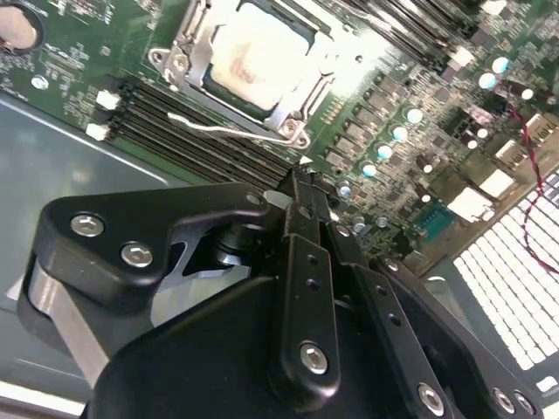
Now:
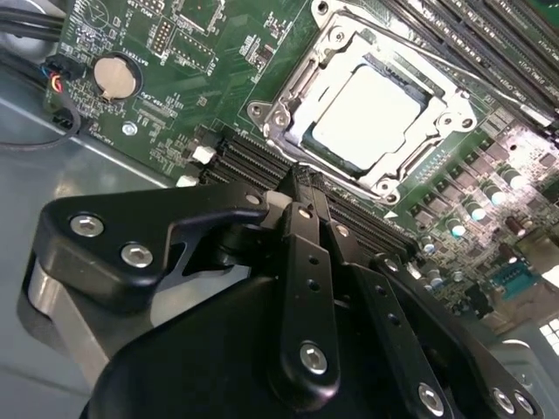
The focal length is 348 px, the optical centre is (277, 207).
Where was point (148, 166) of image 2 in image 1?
[64, 120]
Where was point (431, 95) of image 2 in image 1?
[316, 31]
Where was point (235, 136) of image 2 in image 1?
[140, 83]
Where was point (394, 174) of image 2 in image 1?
[298, 115]
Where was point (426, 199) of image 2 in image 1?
[335, 140]
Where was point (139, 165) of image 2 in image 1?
[55, 120]
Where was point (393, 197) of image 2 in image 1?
[303, 141]
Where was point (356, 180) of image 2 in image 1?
[262, 123]
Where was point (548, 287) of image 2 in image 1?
[462, 223]
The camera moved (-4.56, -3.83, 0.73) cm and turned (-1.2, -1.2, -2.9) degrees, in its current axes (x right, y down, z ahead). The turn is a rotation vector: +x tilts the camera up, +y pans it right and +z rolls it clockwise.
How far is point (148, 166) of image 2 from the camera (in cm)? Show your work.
Same point in image 1: (64, 120)
Lens distortion: small
With the camera's turn undone = (64, 120) rotated by (1.2, 1.2, 2.9) degrees = (78, 103)
Parallax in x = 78 − 148 = -70 px
Pixels from centre = 78 − 277 = -199 px
Depth = (focal length × move right − pixels from centre × move ahead) ÷ parallax = (348 × (-4.56) − (-199) × 0.73) ÷ (-70) = (-1586.88 − (-145.27)) ÷ (-70) = -1441.61 ÷ (-70) = 20.6 cm
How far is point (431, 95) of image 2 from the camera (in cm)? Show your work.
Same point in image 1: (316, 31)
Lens distortion: small
With the camera's turn undone = (316, 31) rotated by (1.2, 1.2, 2.9) degrees = (333, 24)
Parallax in x = 333 − 431 = -98 px
Pixels from centre = 333 − 277 = 56 px
Depth = (focal length × move right − pixels from centre × move ahead) ÷ parallax = (348 × (-4.56) − 56 × 0.73) ÷ (-98) = (-1586.88 − 40.88) ÷ (-98) = -1627.76 ÷ (-98) = 16.6 cm
